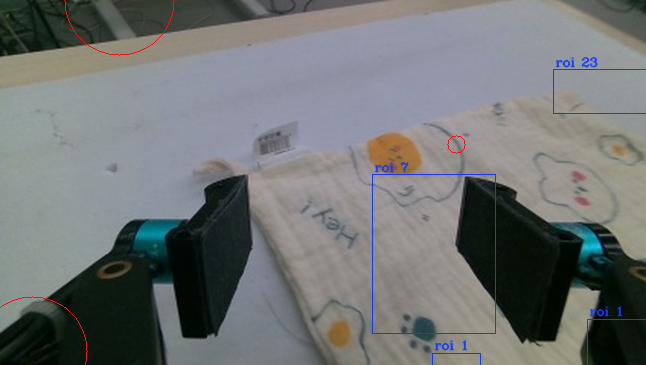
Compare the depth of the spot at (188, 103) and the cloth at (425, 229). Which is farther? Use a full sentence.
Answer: Comparing the cloth at (425, 229) and the spot at (188, 103), the more distant object is the spot at (188, 103).
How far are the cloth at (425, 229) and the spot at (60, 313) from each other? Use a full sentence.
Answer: The Euclidean distance from the cloth at (425, 229) to the spot at (60, 313) measures 159 millimetres.
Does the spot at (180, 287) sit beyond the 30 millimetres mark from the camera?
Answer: Yes.
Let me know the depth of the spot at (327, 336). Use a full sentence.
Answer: The estimated depth of the spot at (327, 336) from the camera is 140 millimetres.
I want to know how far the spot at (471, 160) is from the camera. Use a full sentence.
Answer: The camera sees the spot at (471, 160) at a depth of 219 millimetres.
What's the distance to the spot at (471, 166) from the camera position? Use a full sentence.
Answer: The range from the camera to the spot at (471, 166) is 215 millimetres.
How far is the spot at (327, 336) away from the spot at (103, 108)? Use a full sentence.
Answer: The distance separating the spot at (327, 336) and the spot at (103, 108) is roughly 192 millimetres.
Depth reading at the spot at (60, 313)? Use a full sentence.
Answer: The spot at (60, 313) has a depth from the camera of 58 millimetres.
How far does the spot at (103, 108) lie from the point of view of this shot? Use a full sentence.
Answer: In camera coordinates, the spot at (103, 108) has a depth of 207 millimetres.
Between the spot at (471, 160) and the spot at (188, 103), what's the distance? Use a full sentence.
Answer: The distance of the spot at (471, 160) from the spot at (188, 103) is about 192 millimetres.
